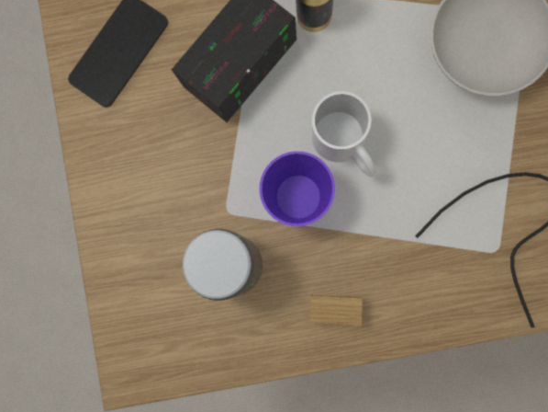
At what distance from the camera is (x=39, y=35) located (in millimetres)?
1733

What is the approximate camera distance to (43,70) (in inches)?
67.80

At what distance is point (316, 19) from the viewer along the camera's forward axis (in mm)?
766

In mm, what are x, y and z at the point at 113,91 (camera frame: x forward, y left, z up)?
(806, 206, 146)

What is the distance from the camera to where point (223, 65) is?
732 millimetres

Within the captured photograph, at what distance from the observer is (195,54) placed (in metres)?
0.73

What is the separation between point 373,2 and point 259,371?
48.2cm

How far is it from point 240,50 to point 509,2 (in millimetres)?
335

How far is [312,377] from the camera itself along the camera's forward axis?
1.60m

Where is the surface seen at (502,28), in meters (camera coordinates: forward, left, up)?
(0.788, -0.282, 0.219)

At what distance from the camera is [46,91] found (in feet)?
5.63

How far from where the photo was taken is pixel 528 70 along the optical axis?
766mm

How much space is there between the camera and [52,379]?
1637 mm

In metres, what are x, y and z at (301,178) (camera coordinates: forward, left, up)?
(0.784, -0.034, 0.034)
